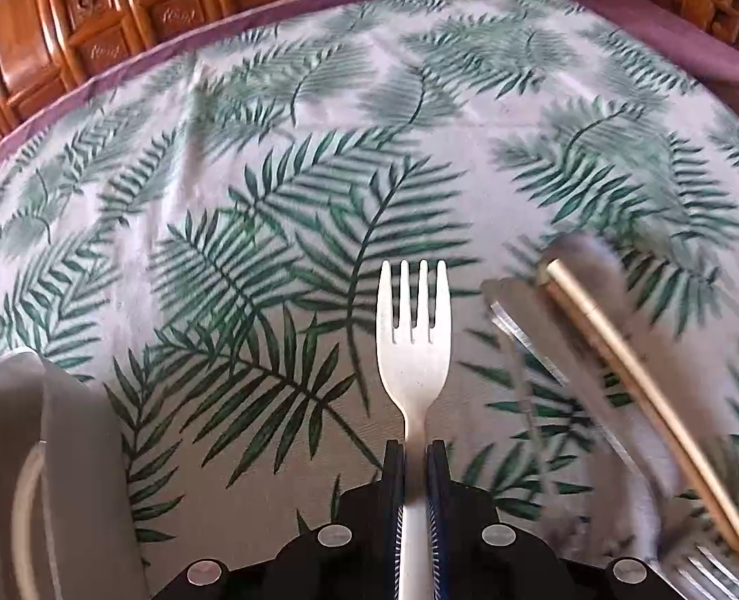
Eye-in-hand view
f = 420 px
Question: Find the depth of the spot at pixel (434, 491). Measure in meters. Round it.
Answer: Somewhere near 0.09 m.

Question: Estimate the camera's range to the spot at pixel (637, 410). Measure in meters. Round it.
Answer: Approximately 0.14 m.

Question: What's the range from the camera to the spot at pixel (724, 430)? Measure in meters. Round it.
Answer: Its depth is about 0.13 m.

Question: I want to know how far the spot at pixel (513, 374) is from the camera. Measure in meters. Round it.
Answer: 0.16 m.

